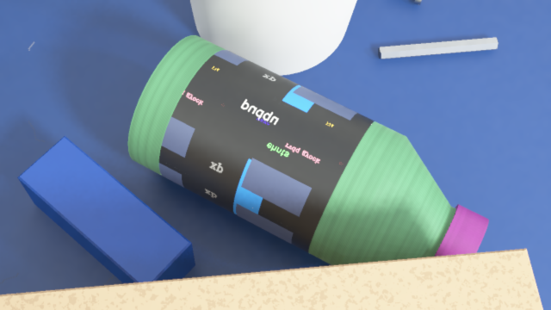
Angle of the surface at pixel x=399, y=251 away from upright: 21°
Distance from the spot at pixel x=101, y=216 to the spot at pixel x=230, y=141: 62 millimetres
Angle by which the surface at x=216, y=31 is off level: 85°
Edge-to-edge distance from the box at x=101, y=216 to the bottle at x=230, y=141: 11 millimetres
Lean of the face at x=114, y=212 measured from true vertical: 90°
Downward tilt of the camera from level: 63°
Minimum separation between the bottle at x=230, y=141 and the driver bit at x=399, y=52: 60 millimetres
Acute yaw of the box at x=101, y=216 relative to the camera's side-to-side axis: 40°
